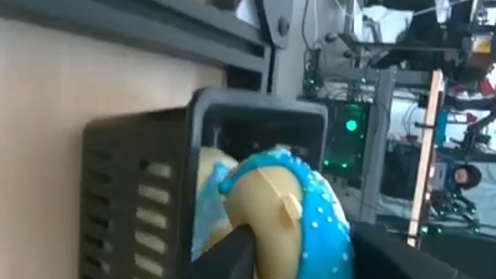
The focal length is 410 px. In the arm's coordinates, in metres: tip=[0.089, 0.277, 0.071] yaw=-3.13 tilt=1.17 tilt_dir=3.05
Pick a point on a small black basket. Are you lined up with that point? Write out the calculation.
Small black basket: pixel (138, 192)
Where the gripper would land if lowered vertically: (101, 192)
Gap right in the image: about -0.007 m (measured parallel to the ground, though from here the point appears right of the landing spot)
Gap up in the image: about 0.008 m
Image right, in the arm's axes = (cos(yaw), sin(yaw)) = (cos(-3.13), sin(-3.13)) = (-1.000, -0.012)
Image up, in the arm's axes = (-sin(yaw), cos(yaw)) = (0.012, -1.000)
Move = gap right * image right + gap up * image up = -0.007 * (-1.000, -0.012) + 0.008 * (0.012, -1.000) = (0.007, -0.008) m
New position = tip + move = (0.089, 0.277) + (0.007, -0.008) = (0.096, 0.269) m
Length of the move = sqrt(0.007^2 + (-0.008)^2) = 0.011 m
Lined up (within 0.02 m)? 0.011 < 0.02, so yes
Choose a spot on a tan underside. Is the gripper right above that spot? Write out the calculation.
Tan underside: pixel (271, 234)
Where the gripper would land if lowered vertically: (101, 192)
Gap right in the image: about -0.014 m (measured parallel to the ground, though from here the point appears right of the landing spot)
Gap up in the image: about 0.009 m (measured parallel to the ground, though from here the point appears below the landing spot)
Image right, in the arm's axes = (cos(yaw), sin(yaw)) = (cos(-3.13), sin(-3.13)) = (-1.000, -0.012)
Image up, in the arm's axes = (-sin(yaw), cos(yaw)) = (0.012, -1.000)
Move = gap right * image right + gap up * image up = -0.014 * (-1.000, -0.012) + 0.009 * (0.012, -1.000) = (0.014, -0.009) m
New position = tip + move = (0.089, 0.277) + (0.014, -0.009) = (0.103, 0.268) m
Length of the move = sqrt(0.014^2 + (-0.009)^2) = 0.017 m
Lined up (within 0.02 m)? 0.017 < 0.02, so yes
